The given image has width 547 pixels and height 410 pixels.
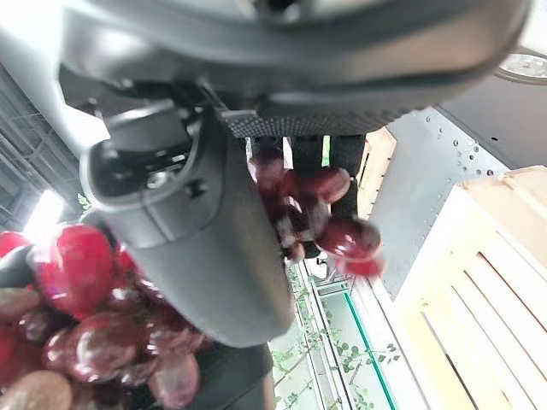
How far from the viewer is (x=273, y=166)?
0.123 m

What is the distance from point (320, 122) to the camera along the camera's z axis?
0.077m

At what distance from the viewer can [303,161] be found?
12.6cm

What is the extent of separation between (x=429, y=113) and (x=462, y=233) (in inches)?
11.74

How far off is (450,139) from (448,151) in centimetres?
2.5

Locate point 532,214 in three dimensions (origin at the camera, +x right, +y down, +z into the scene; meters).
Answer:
(0.326, 0.003, 0.317)

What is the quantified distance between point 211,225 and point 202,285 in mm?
17

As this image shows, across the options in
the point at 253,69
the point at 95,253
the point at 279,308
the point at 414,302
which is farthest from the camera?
the point at 414,302

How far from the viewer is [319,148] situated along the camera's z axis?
12.2 cm

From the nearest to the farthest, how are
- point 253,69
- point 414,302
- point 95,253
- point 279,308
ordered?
point 253,69, point 279,308, point 95,253, point 414,302

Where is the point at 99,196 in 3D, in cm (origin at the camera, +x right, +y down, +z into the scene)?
(-3.6, -0.3, 5.4)

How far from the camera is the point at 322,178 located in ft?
0.387

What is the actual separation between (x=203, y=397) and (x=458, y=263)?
1.742 feet

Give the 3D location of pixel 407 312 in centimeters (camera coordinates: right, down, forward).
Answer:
(32.5, 23.8, 61.5)

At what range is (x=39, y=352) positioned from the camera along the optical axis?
0.308 feet

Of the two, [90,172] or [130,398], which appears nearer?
[90,172]

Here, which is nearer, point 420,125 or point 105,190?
point 105,190

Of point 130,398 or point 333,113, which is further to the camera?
point 130,398

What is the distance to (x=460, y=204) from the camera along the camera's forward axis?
36.8 centimetres

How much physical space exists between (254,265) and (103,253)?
0.072m

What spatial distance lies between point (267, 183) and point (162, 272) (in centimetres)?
6.6

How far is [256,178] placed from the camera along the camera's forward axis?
118mm

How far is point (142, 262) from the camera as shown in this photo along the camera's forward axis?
0.203 feet
